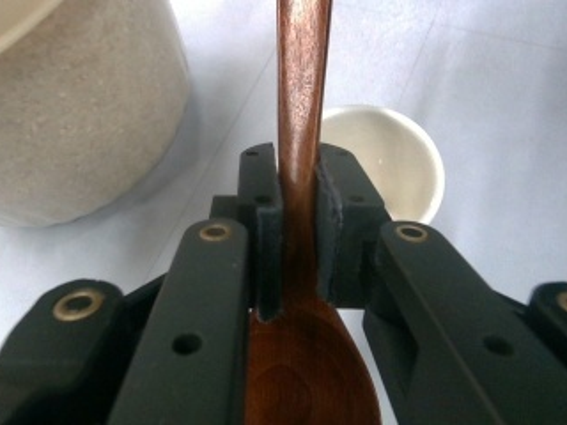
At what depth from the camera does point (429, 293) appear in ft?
0.21

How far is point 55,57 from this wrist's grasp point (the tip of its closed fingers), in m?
0.10

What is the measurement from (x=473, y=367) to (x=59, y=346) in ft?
0.19

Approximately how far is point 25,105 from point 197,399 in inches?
5.42

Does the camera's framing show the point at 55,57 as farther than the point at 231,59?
No

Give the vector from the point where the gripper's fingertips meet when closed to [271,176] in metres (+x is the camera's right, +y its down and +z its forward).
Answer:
(-0.003, -0.005, -0.007)

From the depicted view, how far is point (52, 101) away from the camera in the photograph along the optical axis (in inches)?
5.61

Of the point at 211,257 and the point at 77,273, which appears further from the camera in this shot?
the point at 77,273

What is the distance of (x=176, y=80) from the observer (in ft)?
0.69

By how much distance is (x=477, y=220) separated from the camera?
0.675 feet

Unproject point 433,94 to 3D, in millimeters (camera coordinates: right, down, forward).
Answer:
(91, -72, 238)

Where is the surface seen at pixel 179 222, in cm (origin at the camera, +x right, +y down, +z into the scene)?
(-6.1, 0.6, 22.5)

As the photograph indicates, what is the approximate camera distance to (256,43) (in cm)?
26.9

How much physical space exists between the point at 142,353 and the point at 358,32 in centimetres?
26.4

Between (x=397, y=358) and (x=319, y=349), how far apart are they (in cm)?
2.6

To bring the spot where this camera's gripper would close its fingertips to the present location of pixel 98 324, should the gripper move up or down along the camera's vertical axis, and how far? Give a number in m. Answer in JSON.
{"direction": "down", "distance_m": 0.022}

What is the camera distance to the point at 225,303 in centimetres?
6.1

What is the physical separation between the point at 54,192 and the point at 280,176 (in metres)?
0.14

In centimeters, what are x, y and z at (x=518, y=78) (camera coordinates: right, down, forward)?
(14.1, -8.0, 23.6)

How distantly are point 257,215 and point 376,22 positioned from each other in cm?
23.3

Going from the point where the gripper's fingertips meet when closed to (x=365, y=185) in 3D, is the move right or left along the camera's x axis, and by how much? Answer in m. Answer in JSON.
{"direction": "right", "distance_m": 0.020}

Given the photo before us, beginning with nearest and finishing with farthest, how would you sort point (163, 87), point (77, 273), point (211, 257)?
point (211, 257), point (163, 87), point (77, 273)

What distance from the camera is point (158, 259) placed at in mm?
217

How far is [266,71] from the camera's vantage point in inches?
10.17

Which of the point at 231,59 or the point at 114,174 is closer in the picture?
the point at 114,174

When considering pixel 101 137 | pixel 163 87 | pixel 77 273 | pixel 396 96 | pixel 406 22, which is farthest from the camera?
pixel 406 22

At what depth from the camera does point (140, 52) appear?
16.9 cm
